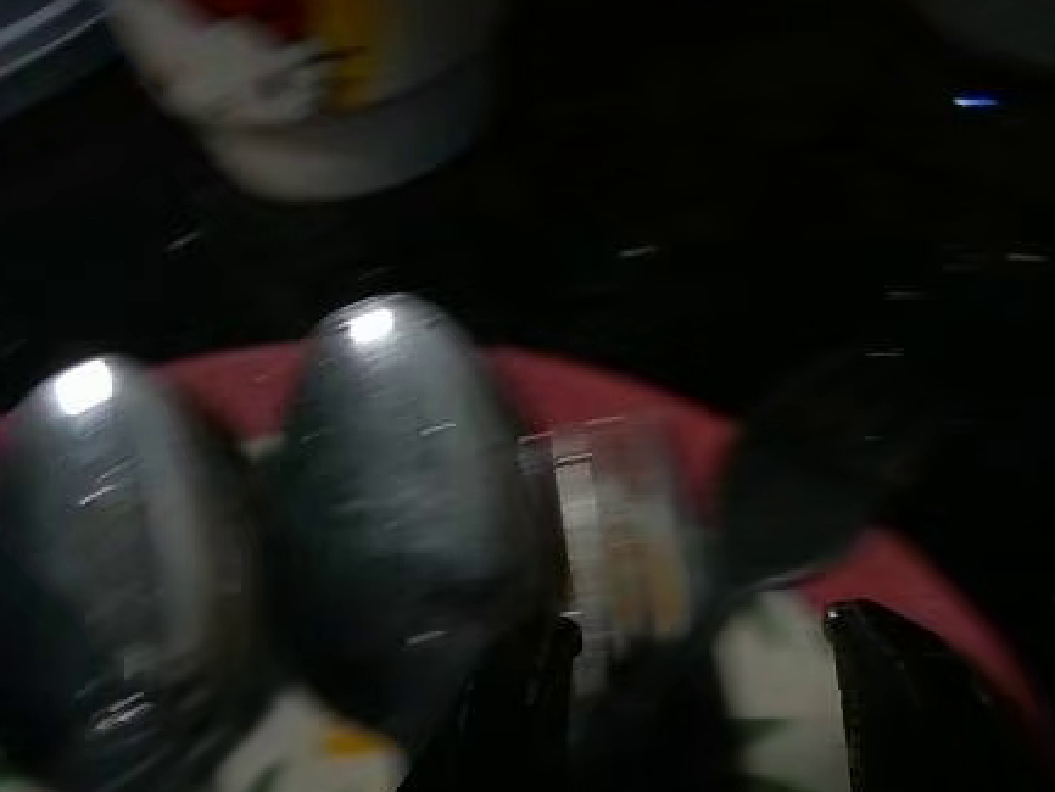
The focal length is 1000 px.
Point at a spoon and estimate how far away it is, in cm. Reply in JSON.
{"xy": [120, 551], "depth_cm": 12.9}
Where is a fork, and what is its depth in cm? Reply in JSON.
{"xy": [839, 442], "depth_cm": 14.0}
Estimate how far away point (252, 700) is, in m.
0.126
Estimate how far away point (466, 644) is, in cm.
12.1
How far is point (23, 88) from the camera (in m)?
0.246
